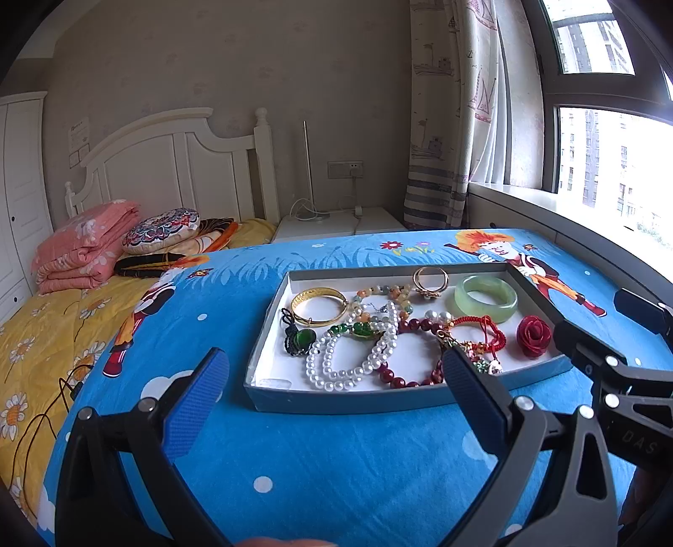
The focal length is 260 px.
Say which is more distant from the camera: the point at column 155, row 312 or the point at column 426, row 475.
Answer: the point at column 155, row 312
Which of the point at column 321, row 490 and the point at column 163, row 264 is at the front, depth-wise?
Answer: the point at column 321, row 490
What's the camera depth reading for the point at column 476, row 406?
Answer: 7.3 centimetres
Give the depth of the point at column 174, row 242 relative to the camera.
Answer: 83.0 centimetres
